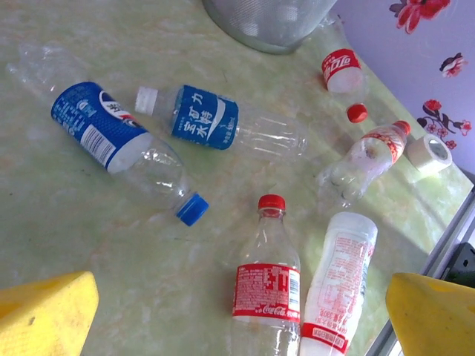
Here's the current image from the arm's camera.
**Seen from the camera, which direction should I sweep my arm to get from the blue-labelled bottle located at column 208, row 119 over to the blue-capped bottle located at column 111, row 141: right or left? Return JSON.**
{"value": "left"}

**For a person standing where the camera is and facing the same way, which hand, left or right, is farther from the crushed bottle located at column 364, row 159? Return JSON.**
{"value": "left"}

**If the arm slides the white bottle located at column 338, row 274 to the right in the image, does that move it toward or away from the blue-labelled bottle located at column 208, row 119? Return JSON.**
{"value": "away from"}

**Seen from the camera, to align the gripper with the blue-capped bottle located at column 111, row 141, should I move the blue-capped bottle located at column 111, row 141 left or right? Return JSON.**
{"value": "right"}

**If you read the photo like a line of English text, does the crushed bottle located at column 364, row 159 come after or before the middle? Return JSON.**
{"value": "after"}

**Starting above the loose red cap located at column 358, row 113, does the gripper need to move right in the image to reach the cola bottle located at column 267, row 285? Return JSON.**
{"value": "no"}

